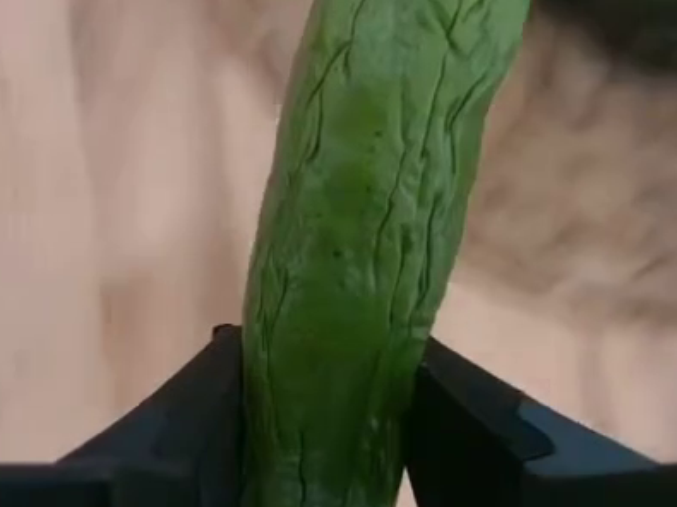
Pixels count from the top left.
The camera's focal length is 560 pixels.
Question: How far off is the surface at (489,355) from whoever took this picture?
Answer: 0.216 m.

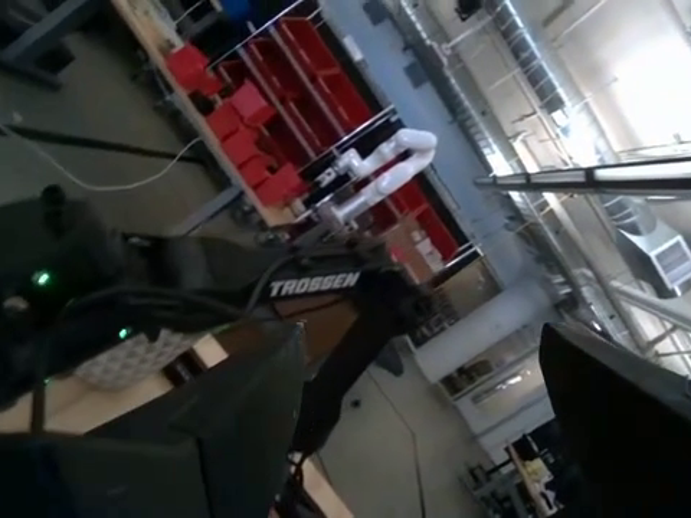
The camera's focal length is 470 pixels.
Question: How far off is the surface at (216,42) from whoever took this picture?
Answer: 4.056 m.

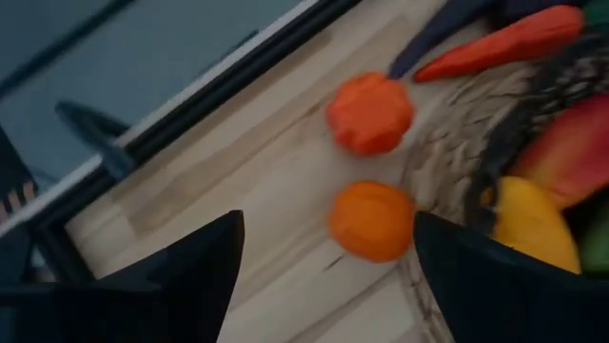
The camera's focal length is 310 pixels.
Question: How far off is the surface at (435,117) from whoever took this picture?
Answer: 0.304 m.

